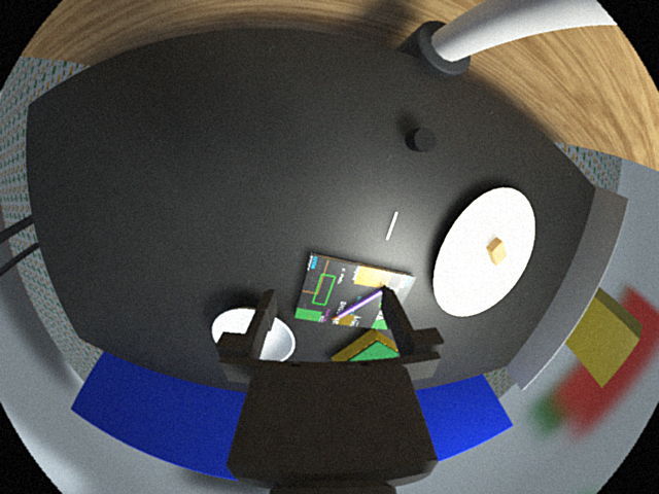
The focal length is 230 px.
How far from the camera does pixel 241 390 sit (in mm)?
472

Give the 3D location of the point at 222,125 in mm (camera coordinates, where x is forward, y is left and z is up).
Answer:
(236, 135, 155)

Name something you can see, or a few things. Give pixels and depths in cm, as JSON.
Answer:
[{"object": "block", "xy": [496, 251], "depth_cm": 33.3}, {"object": "pencil", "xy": [358, 303], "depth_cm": 34.6}, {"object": "sponge", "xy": [368, 348], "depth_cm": 37.5}, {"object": "cap", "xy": [420, 140], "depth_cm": 24.0}, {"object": "plate", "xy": [470, 257], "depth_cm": 35.5}, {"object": "bowl", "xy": [275, 340], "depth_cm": 38.5}]

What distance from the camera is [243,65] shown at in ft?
0.672

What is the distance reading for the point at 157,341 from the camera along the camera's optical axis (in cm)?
38.2

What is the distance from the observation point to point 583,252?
38.7cm

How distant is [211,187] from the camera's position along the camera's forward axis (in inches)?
10.58

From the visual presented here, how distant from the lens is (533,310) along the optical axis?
1.588ft

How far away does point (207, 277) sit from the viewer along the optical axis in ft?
1.065

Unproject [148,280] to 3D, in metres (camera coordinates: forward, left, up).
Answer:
(0.316, 0.328, -0.061)

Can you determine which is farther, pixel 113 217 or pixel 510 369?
pixel 510 369

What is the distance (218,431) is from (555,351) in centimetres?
110.3

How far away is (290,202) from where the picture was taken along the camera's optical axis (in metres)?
0.290

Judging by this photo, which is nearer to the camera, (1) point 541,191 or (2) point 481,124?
(2) point 481,124

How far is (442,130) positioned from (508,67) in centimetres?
31.0

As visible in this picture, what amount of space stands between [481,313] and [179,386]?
3.026ft

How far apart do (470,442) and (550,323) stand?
496 millimetres
